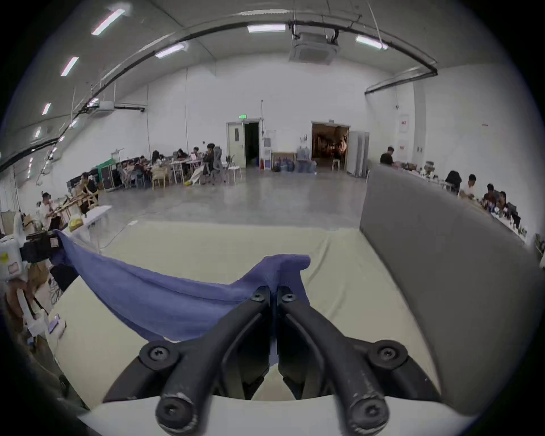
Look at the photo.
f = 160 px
Question: Quick sanity check: the surface at <336, 98> more than 3 metres out from the camera? (yes/no)
Answer: Yes

Question: Quick check: how far is the surface at <276, 112> from the surface at <221, 253>? Answer in m.
Answer: 6.41 metres

Question: Quick one: depth of the surface at <349, 85>? Answer in m.
Answer: 4.65 metres

Question: If I'm looking through this camera, how far away is the surface at <276, 112>? Answer in m.
Answer: 5.52 metres

